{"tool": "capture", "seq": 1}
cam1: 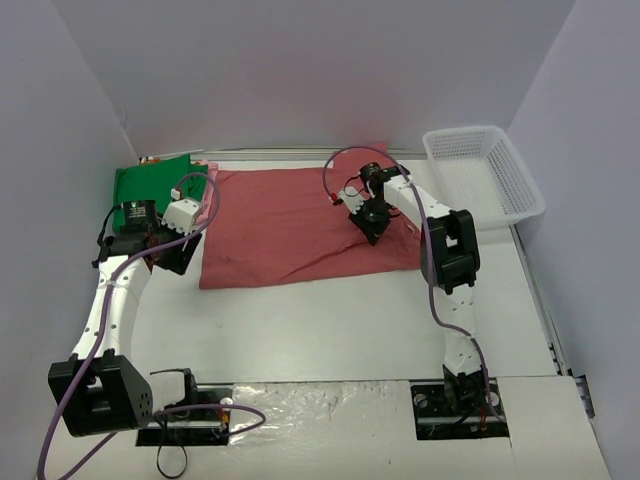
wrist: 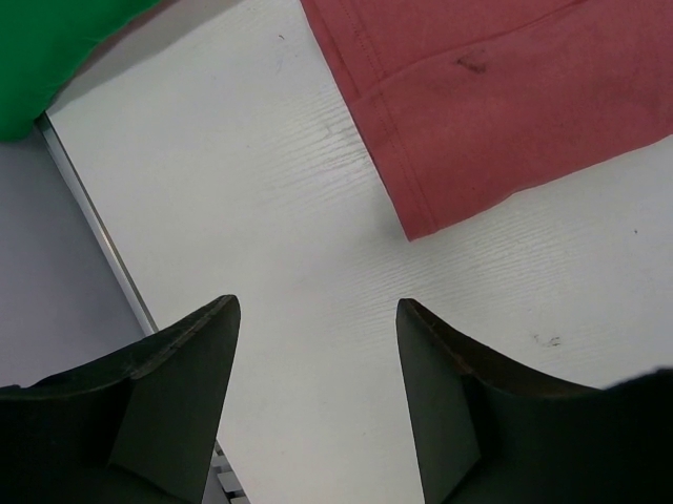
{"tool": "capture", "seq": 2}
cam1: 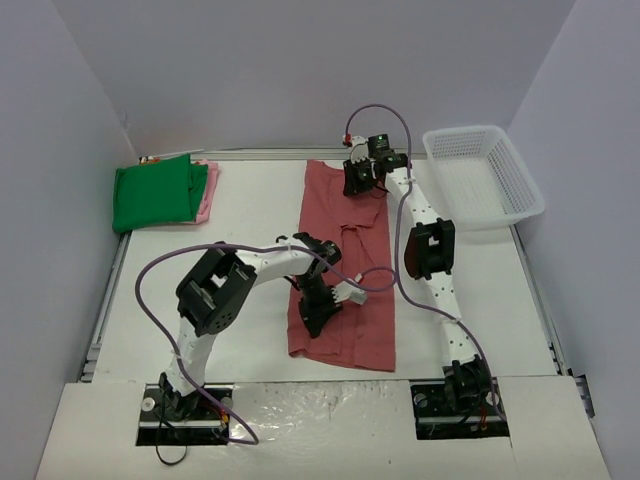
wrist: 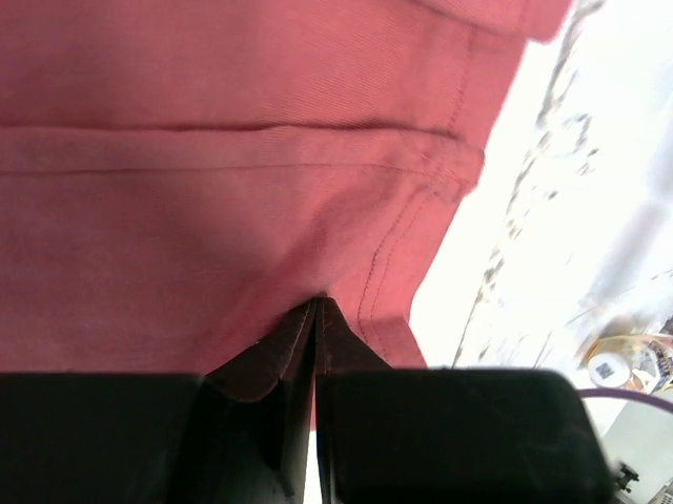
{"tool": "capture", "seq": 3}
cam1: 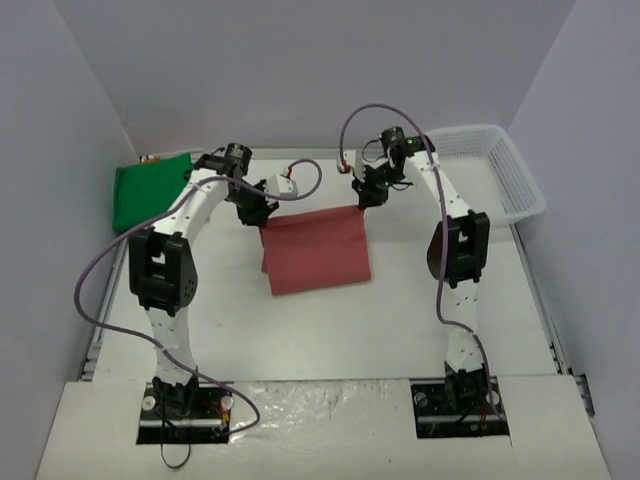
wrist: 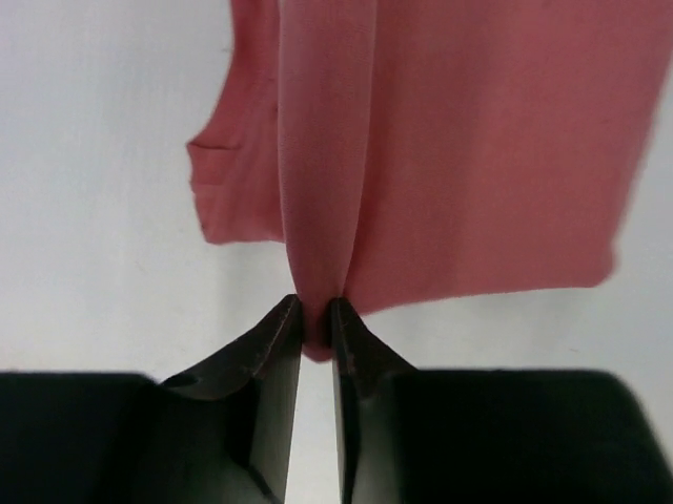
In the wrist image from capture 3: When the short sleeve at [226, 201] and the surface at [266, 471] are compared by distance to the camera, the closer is the surface at [266, 471].
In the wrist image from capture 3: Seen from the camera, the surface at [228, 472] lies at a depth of 0.059m.
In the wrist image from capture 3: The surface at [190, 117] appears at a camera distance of 0.227m.
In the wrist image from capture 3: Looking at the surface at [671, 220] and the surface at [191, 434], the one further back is the surface at [671, 220].
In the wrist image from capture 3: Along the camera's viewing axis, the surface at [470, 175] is 0.204m out.
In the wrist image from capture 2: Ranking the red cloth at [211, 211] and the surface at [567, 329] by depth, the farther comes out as the surface at [567, 329].
